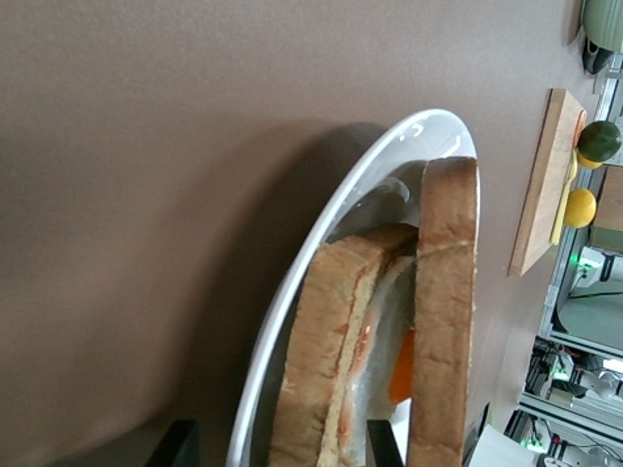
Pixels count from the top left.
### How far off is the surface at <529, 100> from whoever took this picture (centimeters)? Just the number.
50.6

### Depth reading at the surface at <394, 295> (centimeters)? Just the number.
18.6

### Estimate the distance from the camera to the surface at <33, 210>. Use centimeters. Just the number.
10.3

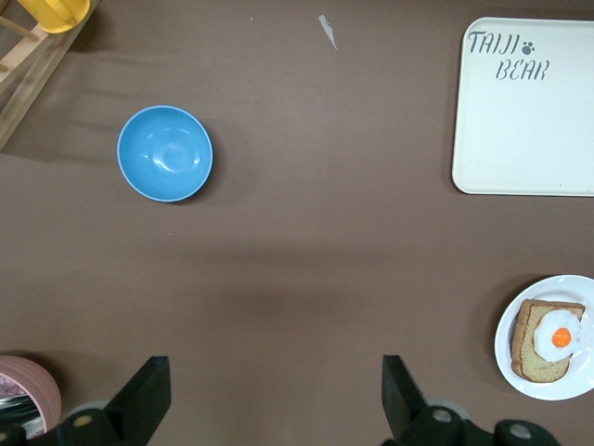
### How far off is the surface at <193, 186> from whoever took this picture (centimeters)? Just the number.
53.9

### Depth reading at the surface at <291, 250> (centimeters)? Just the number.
58.6

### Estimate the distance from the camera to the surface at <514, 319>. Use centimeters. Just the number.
59.3

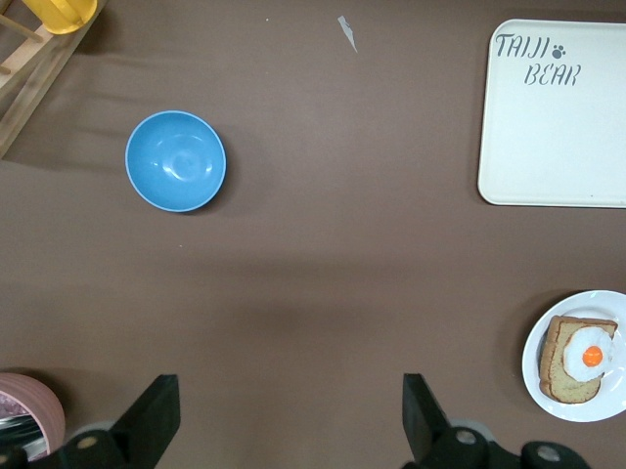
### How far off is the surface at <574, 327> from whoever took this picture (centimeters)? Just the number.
57.5

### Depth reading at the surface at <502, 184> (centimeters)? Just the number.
57.6

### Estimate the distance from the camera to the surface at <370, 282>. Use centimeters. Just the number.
59.3

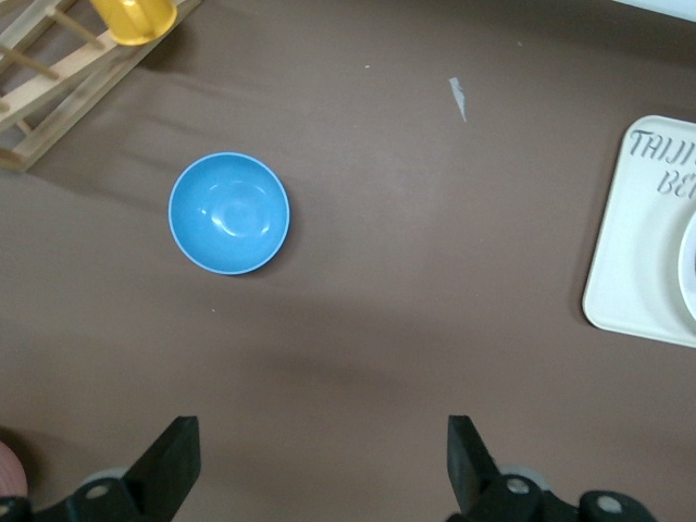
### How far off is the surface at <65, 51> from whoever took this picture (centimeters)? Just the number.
49.9

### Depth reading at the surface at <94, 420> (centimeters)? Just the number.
53.7

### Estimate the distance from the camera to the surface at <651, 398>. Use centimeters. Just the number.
53.5

